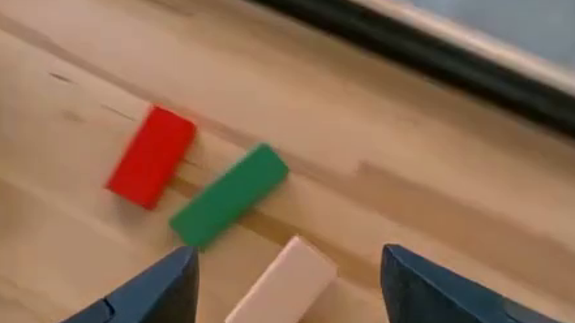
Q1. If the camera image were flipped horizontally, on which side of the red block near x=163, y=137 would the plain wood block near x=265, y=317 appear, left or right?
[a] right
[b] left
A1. b

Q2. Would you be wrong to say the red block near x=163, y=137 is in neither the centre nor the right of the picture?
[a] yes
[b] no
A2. b

